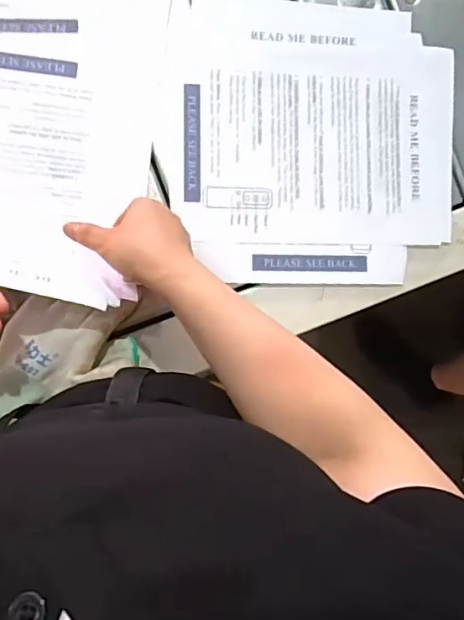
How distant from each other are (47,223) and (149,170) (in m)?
0.113

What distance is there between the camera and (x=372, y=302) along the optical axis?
21.93 inches

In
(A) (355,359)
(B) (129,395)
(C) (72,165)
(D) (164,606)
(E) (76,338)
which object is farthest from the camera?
(A) (355,359)

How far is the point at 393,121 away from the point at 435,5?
0.138 metres

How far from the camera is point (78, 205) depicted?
51.6 cm

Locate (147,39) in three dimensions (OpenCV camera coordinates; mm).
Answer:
(-86, -273, 534)

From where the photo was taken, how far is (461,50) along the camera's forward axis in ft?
1.890

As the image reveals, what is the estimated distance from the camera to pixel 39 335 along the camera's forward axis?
0.478 m

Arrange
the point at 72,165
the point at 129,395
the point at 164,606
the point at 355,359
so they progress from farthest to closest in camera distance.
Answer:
1. the point at 355,359
2. the point at 72,165
3. the point at 129,395
4. the point at 164,606

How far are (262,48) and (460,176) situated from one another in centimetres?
25.0

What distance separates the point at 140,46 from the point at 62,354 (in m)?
0.318

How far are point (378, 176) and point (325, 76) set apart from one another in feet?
0.395

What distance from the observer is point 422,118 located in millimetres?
571

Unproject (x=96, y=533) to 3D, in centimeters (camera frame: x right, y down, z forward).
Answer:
(-4.4, 7.2, 17.1)

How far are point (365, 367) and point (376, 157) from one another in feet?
2.489

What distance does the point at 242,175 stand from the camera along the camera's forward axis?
21.32 inches

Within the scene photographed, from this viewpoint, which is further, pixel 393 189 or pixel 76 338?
pixel 393 189

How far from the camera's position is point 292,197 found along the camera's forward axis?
54.7 centimetres

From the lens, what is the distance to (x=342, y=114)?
1.839 feet

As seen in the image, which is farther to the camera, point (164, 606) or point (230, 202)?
point (230, 202)

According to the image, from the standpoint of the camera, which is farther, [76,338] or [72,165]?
[72,165]

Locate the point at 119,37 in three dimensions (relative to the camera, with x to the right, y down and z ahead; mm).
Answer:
(-114, -275, 531)

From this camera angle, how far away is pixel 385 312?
1.211 meters
